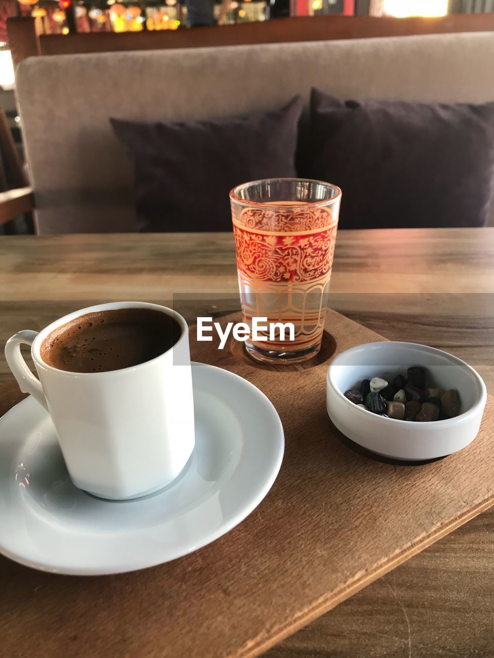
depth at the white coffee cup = 276 mm.
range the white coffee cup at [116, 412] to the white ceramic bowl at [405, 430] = 114 mm.
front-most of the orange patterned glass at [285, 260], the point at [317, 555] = The point at [317, 555].
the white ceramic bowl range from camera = 295 mm.
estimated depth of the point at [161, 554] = 254 mm.
